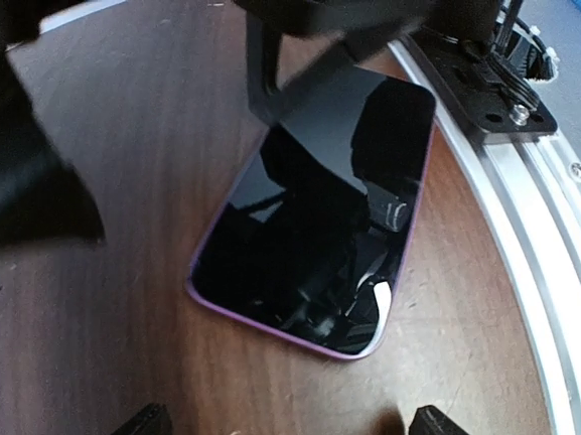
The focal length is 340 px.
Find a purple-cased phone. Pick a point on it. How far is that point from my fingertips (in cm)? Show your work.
Where the fingertips would meet: at (291, 427), depth ≈ 9.3 cm
Purple-cased phone: at (297, 259), depth ≈ 12.5 cm
Forward = object depth − fingertip depth = 12.5 − 9.3 = 3.2 cm
Right of the fingertips ≈ 0.2 cm
Down from the fingertips ≈ -5.0 cm
Distance = √(forward² + right² + down²) = √(3.2² + 0.2² + (-5.0)²) = 5.9 cm
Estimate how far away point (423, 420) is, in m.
0.09
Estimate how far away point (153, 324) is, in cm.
11.9
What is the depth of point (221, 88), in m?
0.17
